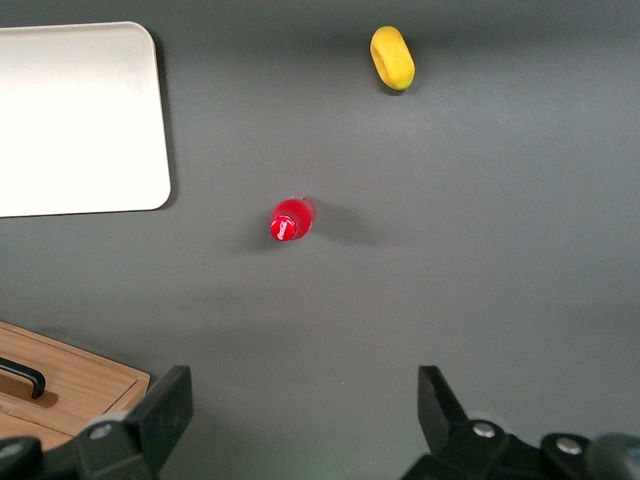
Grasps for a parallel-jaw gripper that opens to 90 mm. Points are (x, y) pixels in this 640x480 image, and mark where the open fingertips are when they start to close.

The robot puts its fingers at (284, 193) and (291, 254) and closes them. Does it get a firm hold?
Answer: Yes

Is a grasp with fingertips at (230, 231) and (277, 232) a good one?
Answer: No

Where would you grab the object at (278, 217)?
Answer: [[263, 221], [312, 222]]

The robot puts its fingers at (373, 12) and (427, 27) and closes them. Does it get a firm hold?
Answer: No

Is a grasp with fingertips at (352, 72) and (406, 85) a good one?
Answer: No

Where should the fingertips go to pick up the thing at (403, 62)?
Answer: [[371, 70], [412, 49]]

